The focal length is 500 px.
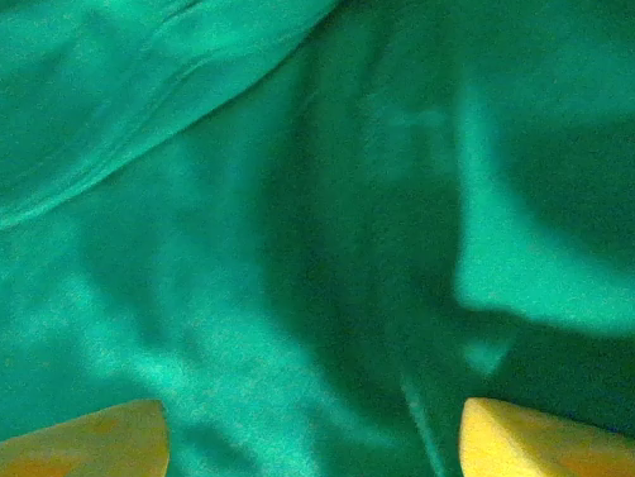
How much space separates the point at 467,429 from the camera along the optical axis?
0.090 m

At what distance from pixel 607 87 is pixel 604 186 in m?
0.016

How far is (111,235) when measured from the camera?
0.116 metres

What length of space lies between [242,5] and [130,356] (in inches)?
3.28

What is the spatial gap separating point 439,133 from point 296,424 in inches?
2.62

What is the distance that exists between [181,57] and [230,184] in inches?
1.13

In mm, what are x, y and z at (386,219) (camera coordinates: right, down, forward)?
(13, -4, 94)

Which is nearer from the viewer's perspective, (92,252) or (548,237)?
(548,237)

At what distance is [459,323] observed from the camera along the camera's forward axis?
9.1cm

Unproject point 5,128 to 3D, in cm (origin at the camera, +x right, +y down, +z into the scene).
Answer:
(-7.8, -2.7, 12.1)

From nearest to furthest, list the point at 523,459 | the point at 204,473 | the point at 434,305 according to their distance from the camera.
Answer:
the point at 523,459 → the point at 434,305 → the point at 204,473

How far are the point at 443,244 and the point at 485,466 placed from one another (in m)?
0.038

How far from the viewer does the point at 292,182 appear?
3.92 inches

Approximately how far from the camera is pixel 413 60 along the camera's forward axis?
0.289ft

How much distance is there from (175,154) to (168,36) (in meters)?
0.025

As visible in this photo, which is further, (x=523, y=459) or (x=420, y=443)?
(x=420, y=443)

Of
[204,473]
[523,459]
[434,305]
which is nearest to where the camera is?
[523,459]

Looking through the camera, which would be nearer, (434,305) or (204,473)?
(434,305)

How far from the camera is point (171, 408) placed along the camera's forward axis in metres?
0.116

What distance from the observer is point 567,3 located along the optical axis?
80 millimetres

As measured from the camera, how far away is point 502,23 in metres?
0.083

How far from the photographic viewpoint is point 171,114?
0.106m

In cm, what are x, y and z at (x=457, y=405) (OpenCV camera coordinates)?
(2.6, 3.1, 9.2)
